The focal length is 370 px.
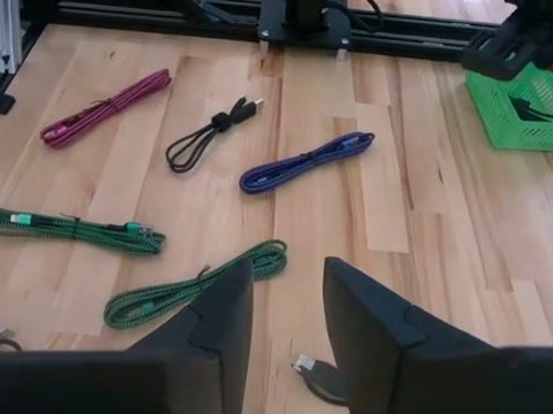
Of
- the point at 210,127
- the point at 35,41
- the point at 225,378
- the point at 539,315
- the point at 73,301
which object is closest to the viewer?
the point at 225,378

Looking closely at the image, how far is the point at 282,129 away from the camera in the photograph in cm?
44.4

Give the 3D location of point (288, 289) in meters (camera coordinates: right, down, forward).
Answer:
(0.010, 0.075, 0.341)

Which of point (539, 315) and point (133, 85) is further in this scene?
point (133, 85)

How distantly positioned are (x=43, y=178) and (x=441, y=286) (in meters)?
0.41

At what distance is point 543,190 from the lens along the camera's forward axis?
435 mm

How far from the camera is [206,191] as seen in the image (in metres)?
0.39

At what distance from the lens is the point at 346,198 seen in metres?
0.40

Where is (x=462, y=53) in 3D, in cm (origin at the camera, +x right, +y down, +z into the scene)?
(18.3, -15.1, 37.8)

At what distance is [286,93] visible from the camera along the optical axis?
47.7cm

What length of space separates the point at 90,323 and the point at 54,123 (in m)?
0.23

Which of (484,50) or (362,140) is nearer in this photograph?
(484,50)

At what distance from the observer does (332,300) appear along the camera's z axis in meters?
0.10

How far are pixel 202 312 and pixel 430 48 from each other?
567mm

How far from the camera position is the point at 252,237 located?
14.36 inches

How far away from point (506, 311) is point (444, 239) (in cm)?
8.3

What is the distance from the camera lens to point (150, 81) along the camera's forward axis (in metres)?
0.44
